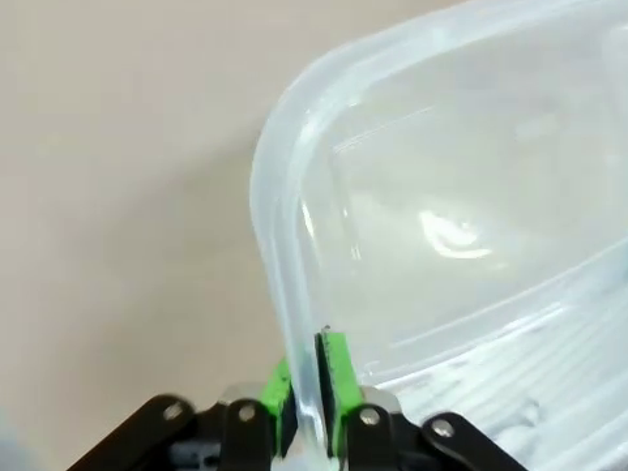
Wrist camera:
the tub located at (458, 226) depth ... 384 mm
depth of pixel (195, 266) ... 352 mm
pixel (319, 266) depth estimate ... 371 mm
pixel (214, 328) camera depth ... 362 mm
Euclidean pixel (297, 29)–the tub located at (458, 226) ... 205 mm
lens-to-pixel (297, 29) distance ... 342 mm
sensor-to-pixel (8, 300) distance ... 319 mm
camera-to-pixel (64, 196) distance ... 320 mm
